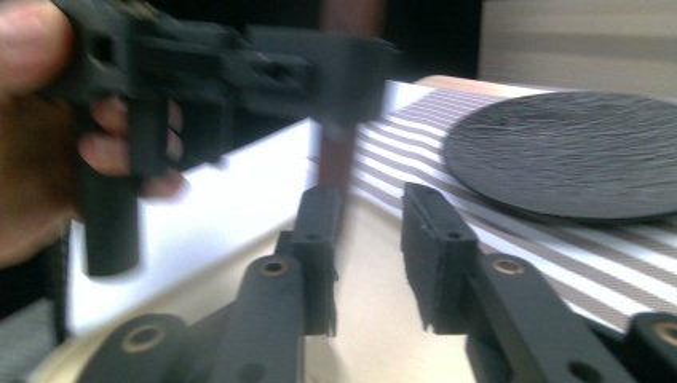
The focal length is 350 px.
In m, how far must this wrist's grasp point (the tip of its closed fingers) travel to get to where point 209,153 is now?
0.084

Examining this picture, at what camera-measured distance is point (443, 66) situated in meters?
1.127

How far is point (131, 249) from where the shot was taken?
0.622 ft

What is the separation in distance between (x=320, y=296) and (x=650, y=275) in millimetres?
226

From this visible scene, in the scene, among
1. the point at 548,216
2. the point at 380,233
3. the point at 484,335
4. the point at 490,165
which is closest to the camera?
the point at 484,335

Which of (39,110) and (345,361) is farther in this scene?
(345,361)

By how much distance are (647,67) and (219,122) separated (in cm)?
148.6

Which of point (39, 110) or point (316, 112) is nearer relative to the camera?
point (316, 112)

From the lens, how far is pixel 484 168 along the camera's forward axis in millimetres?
306

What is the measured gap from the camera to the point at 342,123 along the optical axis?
0.094 metres

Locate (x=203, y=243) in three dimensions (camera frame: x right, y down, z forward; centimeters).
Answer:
(-12.5, 4.9, 32.2)

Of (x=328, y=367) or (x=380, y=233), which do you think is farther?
(x=380, y=233)

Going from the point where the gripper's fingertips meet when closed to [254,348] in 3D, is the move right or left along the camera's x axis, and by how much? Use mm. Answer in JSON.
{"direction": "left", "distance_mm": 21}

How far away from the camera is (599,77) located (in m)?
1.238

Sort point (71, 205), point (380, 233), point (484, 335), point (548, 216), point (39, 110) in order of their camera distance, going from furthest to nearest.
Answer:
1. point (380, 233)
2. point (548, 216)
3. point (71, 205)
4. point (39, 110)
5. point (484, 335)

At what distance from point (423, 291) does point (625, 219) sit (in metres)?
0.201

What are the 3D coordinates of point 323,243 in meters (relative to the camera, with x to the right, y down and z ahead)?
(-0.003, 0.011, 0.075)

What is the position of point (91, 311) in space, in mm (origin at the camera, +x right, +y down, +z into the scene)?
(-197, 97, 276)

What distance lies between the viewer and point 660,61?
1094 mm

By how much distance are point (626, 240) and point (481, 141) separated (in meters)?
0.153

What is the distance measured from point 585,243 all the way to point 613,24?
1323mm

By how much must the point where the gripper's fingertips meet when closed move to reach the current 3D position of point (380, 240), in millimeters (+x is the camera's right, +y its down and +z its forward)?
(25, 32, 160)

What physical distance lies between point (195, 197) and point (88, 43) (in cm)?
32.0

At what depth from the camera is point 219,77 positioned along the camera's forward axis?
100 millimetres

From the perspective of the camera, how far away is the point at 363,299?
0.230 metres

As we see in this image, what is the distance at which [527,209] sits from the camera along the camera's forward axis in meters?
0.240

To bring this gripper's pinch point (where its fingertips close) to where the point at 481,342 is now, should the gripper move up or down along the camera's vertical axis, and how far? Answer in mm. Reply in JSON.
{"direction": "down", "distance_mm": 24}
